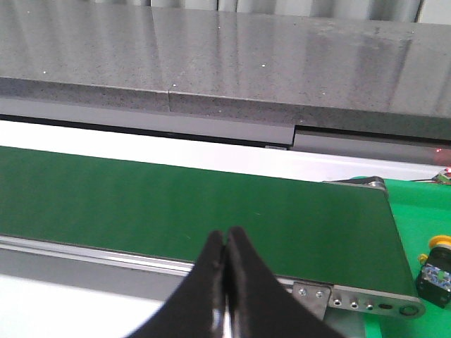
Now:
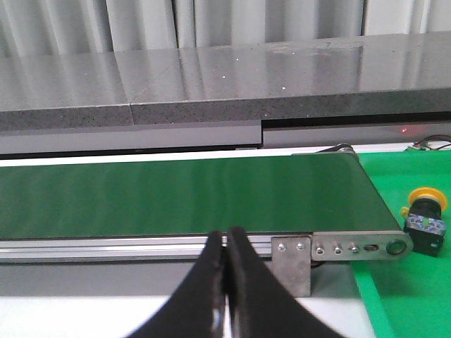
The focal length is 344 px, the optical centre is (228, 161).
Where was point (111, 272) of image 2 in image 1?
[143, 272]
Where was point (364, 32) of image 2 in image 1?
[419, 15]
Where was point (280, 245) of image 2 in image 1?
[301, 290]
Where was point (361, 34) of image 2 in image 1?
[416, 19]
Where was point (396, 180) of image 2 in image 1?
[420, 212]
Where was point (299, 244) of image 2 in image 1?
[319, 292]
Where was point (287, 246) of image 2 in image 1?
[307, 291]
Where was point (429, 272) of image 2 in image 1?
[432, 324]
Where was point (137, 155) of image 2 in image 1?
[169, 139]
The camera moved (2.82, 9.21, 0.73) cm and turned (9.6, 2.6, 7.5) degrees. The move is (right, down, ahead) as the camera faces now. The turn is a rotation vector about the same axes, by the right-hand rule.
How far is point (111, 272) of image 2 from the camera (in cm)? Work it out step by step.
Same point in image 1: (143, 272)
Lens distortion: small
With the camera's turn undone = (143, 272) rotated by (-9.6, -2.6, -7.5) degrees = (140, 354)
Shift in y = 354 - 272 = 82 px
Pixels from centre = 354 - 161 = 193 px
Depth = (focal length × move down - pixels from centre × move ahead) / shift = (344 × 9.21 - 193 × 0.73) / 82 = (3168.24 - 140.89) / 82 = 3027.35 / 82 = 36.9 cm
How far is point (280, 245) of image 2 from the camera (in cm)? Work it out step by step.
Same point in image 1: (301, 290)
Lens distortion: small
With the camera's turn undone = (301, 290) rotated by (-9.6, -2.6, -7.5) degrees = (311, 348)
Shift in y = 348 - 245 = 103 px
Pixels from centre = 348 - 161 = 187 px
Depth = (focal length × move down - pixels from centre × move ahead) / shift = (344 × 9.21 - 187 × 0.73) / 103 = (3168.24 - 136.51) / 103 = 3031.73 / 103 = 29.4 cm
